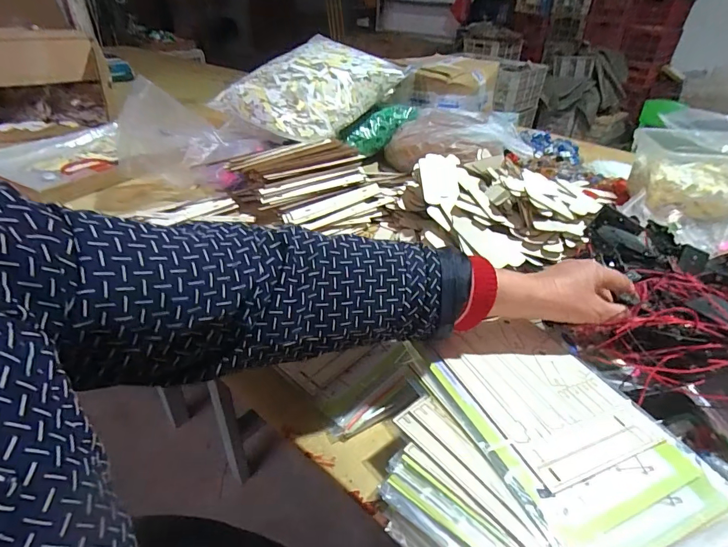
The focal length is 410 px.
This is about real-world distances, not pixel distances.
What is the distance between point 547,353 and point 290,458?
0.86 meters

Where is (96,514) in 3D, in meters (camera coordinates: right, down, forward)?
(-0.124, 0.112, 0.190)

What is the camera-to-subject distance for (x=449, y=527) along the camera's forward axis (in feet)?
0.99

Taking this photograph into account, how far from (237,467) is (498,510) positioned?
0.93 meters

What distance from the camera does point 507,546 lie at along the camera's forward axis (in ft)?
0.93

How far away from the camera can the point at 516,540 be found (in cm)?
28.3

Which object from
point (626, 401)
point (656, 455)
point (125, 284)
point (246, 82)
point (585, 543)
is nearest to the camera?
point (125, 284)

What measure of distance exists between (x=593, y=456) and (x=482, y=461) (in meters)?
0.09

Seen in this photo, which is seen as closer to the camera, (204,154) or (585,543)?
(585,543)

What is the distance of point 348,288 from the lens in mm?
335

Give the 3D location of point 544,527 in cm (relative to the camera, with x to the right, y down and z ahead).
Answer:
(12.3, 17.2, 27.8)

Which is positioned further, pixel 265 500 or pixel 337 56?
pixel 265 500

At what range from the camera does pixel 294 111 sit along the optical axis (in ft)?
2.63

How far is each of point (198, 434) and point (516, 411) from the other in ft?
3.45

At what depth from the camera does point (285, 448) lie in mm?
1081

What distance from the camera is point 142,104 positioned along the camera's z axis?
0.68 metres

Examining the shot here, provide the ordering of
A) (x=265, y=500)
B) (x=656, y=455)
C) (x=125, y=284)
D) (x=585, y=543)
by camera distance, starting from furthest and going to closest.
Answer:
(x=265, y=500)
(x=656, y=455)
(x=585, y=543)
(x=125, y=284)

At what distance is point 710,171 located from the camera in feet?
2.48

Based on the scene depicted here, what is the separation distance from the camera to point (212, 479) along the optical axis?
3.434ft

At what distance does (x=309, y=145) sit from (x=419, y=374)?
0.53 metres

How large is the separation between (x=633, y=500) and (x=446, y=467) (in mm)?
133

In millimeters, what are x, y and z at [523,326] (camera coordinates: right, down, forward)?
(175, 58, 449)

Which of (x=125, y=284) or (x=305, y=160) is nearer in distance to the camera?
(x=125, y=284)
